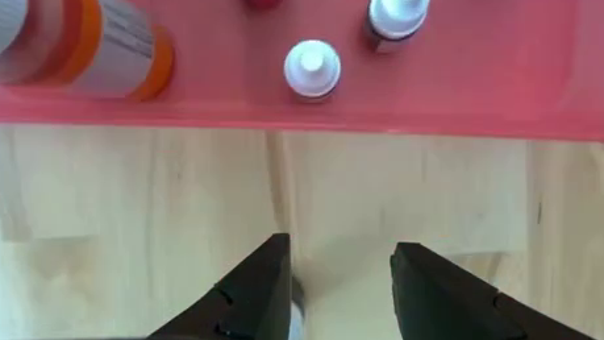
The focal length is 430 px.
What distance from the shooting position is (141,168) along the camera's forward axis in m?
0.174

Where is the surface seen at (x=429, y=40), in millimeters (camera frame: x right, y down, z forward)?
(50, -50, 166)

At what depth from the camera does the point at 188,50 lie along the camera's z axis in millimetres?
169

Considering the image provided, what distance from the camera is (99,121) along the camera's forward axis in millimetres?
171

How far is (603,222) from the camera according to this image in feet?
0.562

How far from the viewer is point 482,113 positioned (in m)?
0.168

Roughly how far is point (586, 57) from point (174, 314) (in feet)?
0.646

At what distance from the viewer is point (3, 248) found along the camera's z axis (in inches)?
7.07

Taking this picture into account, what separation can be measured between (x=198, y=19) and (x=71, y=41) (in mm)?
75

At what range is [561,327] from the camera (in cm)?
6.3

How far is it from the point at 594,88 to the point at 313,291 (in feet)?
0.455

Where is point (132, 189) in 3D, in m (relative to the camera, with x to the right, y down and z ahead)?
(-0.070, 0.008, 0.175)

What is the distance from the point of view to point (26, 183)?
0.579ft

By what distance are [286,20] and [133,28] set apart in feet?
0.197
